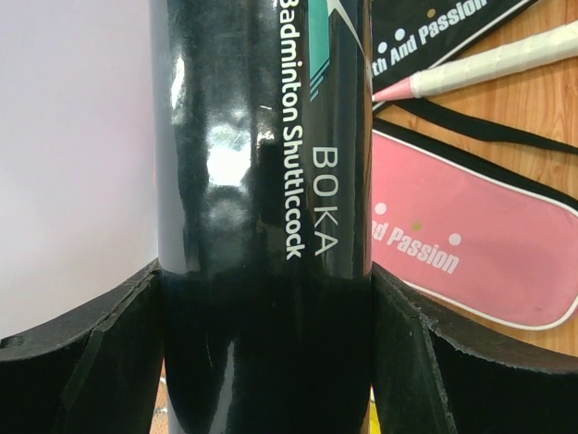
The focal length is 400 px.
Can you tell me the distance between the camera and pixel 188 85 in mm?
98

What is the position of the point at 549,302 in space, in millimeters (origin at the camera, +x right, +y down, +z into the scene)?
(185, 61, 290)

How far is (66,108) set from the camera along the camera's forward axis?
0.67 m

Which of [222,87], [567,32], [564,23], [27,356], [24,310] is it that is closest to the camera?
[27,356]

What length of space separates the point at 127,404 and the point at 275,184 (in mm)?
67

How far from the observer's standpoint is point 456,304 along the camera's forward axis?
33.1 cm

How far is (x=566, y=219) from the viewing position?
294mm

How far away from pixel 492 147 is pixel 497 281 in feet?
0.41

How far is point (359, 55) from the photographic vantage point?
105 millimetres

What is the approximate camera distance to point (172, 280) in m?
0.11

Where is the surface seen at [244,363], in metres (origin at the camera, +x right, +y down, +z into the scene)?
(-0.011, 0.036, 0.098)

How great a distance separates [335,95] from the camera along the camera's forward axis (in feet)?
0.33

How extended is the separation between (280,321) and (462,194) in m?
0.30

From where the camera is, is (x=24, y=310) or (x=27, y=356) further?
(x=24, y=310)

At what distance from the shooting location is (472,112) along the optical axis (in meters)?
0.39

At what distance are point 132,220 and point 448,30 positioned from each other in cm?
59.9

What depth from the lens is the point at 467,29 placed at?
393mm

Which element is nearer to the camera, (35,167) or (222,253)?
(222,253)

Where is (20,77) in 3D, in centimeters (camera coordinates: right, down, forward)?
(-43.5, -22.6, 62.6)

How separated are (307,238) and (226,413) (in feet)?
0.16

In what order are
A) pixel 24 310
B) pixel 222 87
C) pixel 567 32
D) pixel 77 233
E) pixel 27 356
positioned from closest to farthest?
pixel 27 356
pixel 222 87
pixel 567 32
pixel 24 310
pixel 77 233

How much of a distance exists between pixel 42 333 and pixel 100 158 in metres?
0.71
